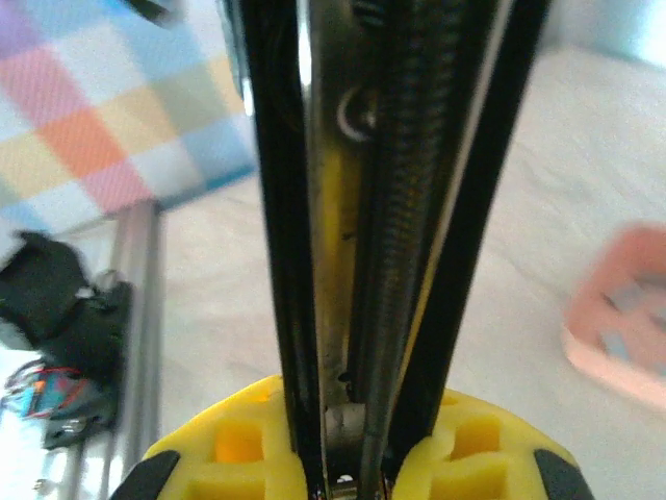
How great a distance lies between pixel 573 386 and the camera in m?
0.287

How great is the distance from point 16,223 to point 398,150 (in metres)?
0.788

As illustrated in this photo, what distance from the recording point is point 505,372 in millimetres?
308

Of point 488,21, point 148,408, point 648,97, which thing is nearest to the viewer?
point 488,21

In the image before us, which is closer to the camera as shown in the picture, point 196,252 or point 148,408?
point 148,408

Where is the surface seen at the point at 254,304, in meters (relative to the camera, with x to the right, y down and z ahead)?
(-0.078, 0.057, 0.435)

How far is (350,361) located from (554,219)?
40.5 centimetres

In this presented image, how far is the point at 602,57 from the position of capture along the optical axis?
601 mm

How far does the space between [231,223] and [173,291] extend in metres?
0.122

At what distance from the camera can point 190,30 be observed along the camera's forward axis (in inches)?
21.95

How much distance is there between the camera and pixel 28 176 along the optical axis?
0.611 meters

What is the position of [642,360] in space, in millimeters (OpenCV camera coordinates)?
(222, 77, 286)

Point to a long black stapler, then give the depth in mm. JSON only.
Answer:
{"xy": [364, 208], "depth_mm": 54}

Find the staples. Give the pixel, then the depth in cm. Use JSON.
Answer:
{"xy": [623, 299], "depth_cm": 31.8}

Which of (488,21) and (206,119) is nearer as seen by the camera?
(488,21)

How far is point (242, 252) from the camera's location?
19.91 inches

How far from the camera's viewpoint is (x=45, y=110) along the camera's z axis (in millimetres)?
567

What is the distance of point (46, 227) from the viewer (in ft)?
2.192
